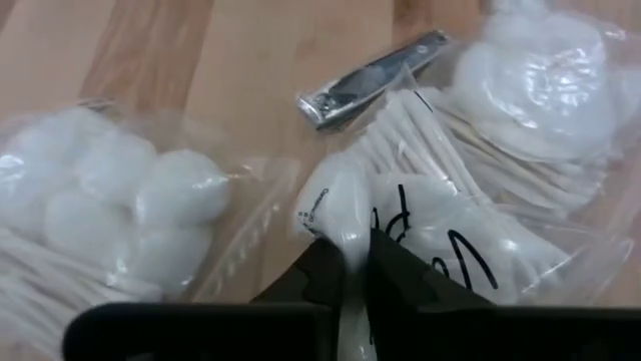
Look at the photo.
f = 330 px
**I'd like the distance from the camera to the silvery clipper at pixel x=376, y=74. Measure in cm. Answer in a sentence.**
It's 14.0 cm away.

**I'd like the distance from the camera to the cotton-swab packet at pixel x=452, y=201. Measure in cm. Answer in a sentence.**
It's 10.5 cm away.

**I'd like the distance from the camera to the round-pad packet at pixel x=542, y=81. Measure in cm. Answer in a sentence.**
It's 12.0 cm away.

